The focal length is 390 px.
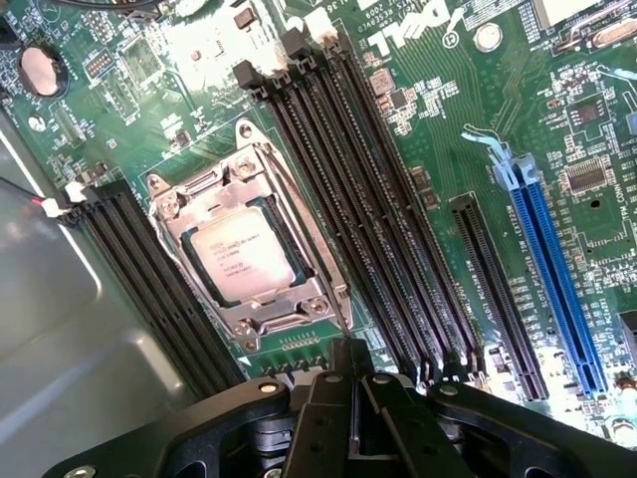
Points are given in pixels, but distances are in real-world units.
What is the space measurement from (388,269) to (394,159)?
1.79 inches

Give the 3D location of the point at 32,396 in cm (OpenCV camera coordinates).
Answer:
(-12.8, 6.9, 17.4)

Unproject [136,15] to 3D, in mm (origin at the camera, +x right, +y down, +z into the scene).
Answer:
(-69, -87, 148)

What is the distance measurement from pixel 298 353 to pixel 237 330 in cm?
3.3

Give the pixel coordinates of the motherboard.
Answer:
(468, 130)

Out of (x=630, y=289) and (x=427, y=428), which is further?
(x=630, y=289)

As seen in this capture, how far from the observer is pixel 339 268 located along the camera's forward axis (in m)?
0.17

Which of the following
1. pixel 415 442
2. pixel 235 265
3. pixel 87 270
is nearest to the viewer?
pixel 415 442

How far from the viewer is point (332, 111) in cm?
14.3

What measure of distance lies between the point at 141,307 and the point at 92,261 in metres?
0.04

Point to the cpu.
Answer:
(241,252)

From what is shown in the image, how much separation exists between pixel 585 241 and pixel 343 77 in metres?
0.10

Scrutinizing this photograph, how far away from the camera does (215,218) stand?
177 mm

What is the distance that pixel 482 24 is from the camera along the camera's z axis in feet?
0.41

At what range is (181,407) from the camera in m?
0.24

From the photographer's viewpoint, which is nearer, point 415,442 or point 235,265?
point 415,442

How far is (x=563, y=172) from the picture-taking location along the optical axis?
0.439 ft

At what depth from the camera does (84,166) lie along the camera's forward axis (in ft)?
0.65

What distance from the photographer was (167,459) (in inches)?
3.03
